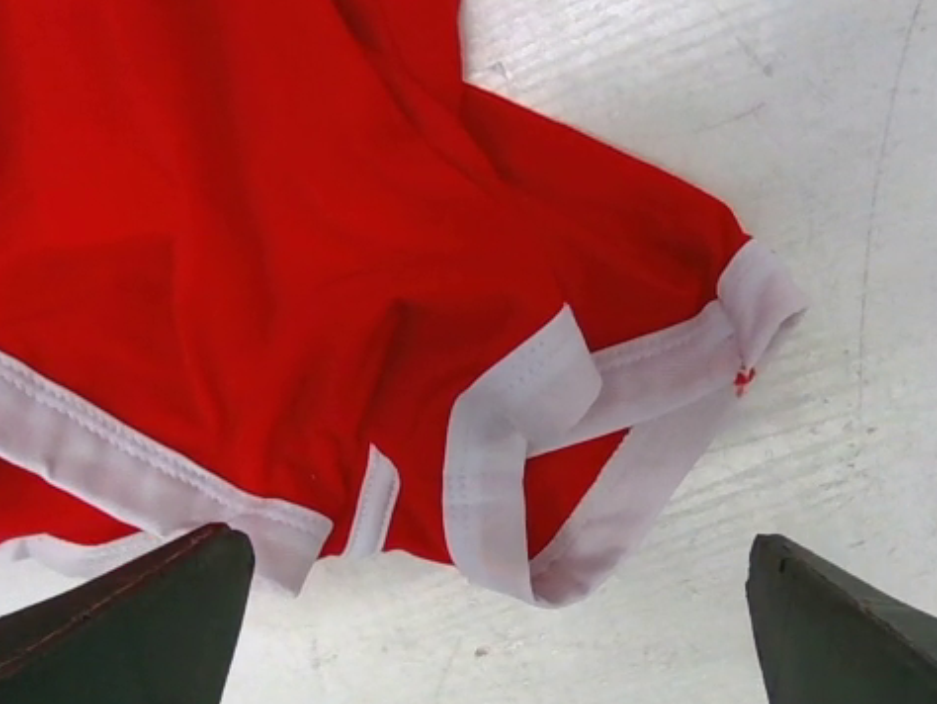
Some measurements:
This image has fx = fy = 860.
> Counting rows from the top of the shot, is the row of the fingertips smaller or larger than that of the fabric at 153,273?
Larger.
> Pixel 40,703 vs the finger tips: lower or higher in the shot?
Lower.
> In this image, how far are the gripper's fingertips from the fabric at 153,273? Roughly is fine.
107 millimeters.
